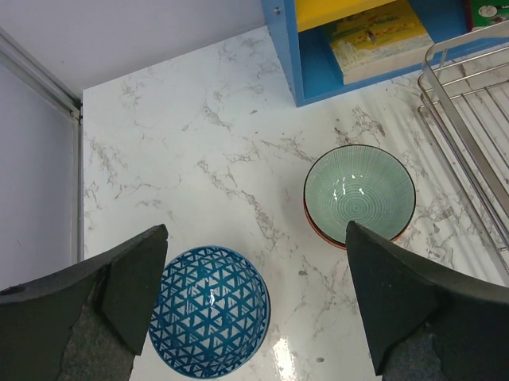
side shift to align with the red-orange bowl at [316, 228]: right 6.2 cm
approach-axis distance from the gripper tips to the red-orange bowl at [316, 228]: 9.8 cm
